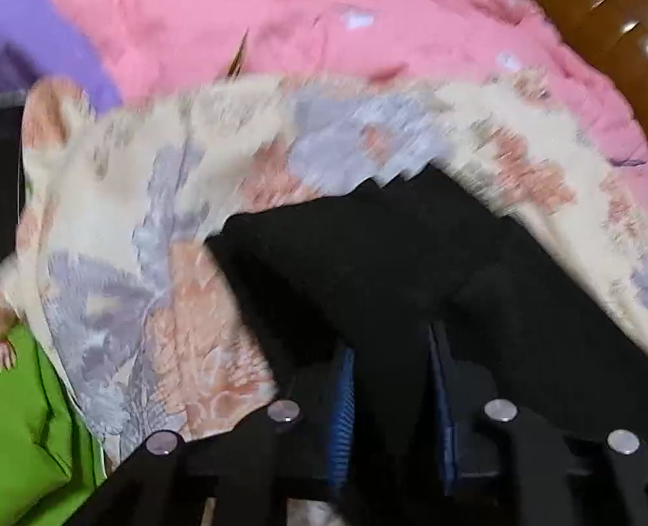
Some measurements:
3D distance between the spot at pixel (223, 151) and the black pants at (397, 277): 4 inches
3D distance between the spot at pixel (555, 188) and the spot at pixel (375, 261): 10 inches
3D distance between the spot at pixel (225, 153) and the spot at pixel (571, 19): 67 inches
